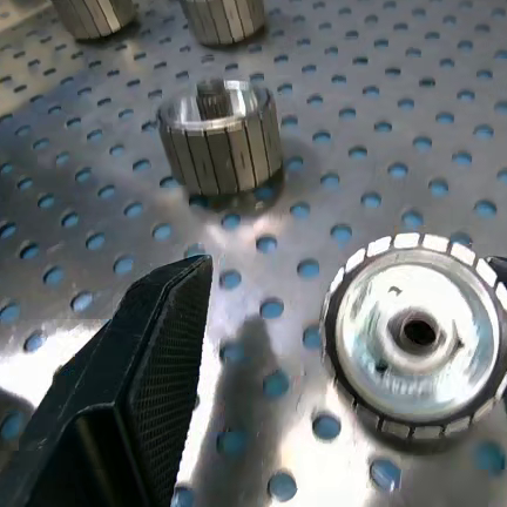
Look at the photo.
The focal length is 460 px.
**Question:** Jaw opening for the ribbed silver-grey metal roller at [218, 130]? I need it in centimetres. Number only.
**Answer:** 3.5

